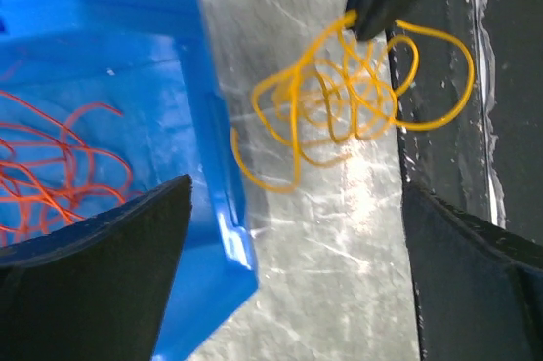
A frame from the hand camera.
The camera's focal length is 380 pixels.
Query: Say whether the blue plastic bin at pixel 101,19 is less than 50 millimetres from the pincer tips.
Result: no
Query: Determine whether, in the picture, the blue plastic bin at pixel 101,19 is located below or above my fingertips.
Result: above
